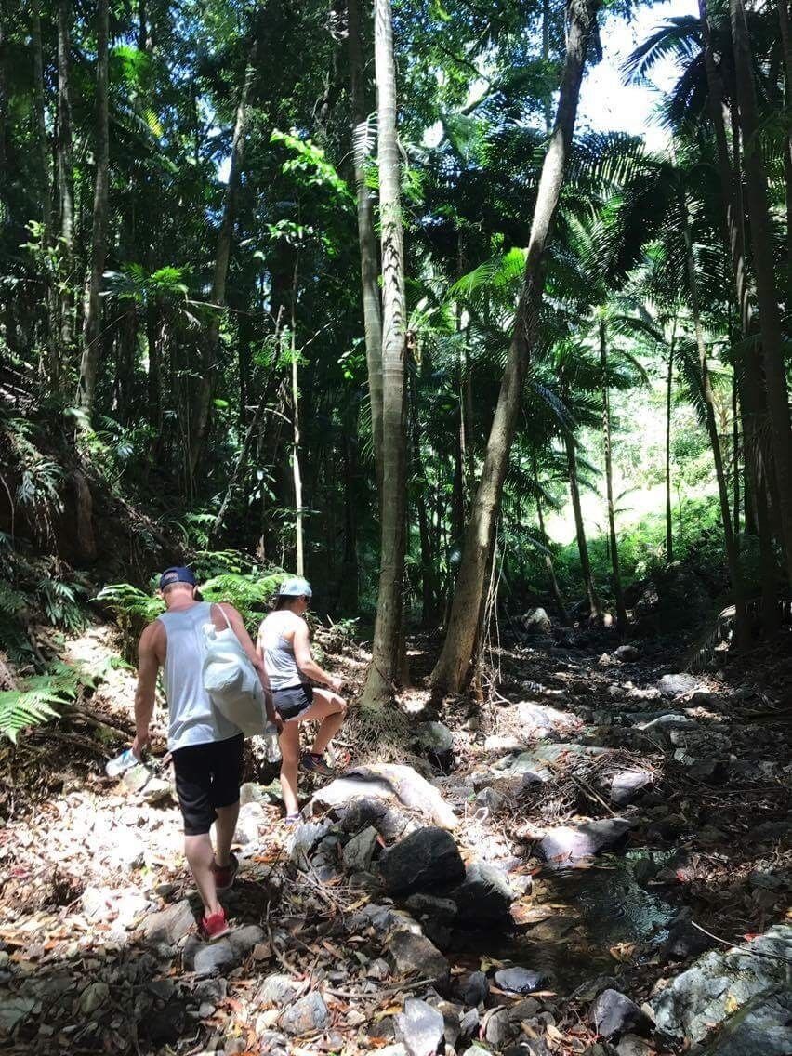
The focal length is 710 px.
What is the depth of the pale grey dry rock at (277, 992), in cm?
317.0
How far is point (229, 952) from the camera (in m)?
3.389
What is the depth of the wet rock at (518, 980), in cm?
343.6
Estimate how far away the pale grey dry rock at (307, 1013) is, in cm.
302.5
